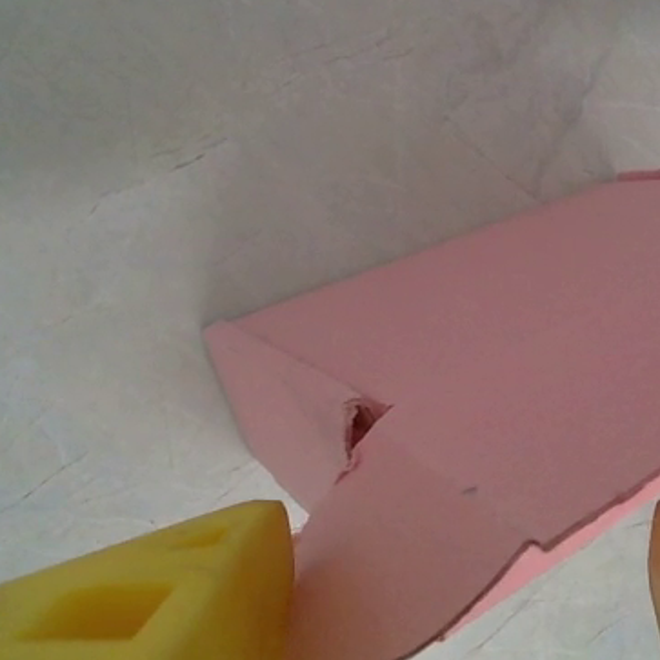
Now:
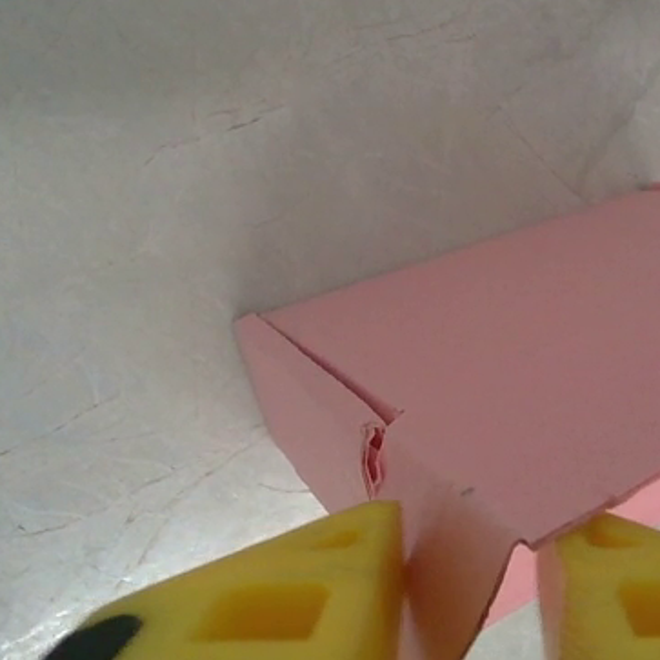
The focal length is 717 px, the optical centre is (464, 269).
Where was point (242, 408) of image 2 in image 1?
[218, 451]
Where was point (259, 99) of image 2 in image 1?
[200, 135]
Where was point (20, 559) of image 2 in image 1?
out of view
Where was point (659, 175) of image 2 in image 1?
[614, 169]
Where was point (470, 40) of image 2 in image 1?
[408, 55]
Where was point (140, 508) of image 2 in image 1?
hidden
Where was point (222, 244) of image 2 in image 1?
[179, 286]
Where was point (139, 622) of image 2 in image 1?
on the gripper
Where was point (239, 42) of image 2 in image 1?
[173, 81]
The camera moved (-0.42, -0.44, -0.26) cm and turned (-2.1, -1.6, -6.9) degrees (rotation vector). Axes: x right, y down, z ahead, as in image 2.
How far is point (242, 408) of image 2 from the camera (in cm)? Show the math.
Same point in image 1: (218, 451)
Lens distortion: small
With the camera's turn undone = (218, 451) rotated by (2.1, 1.6, 6.9) degrees = (224, 393)
Disparity in x = 224 - 242 = -18 px
Pixels from centre = 224 - 464 = -240 px
Depth = (focal length * move right - pixels from centre * move ahead) / disparity = (717 * (-0.42) - (-240) * (-0.26)) / (-18) = (-301.14 - 62.4) / (-18) = -363.54 / (-18) = 20.2 cm
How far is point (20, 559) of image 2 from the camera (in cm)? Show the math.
Same point in image 1: out of view, so can't triangulate
Estimated depth ≈ 17.8 cm
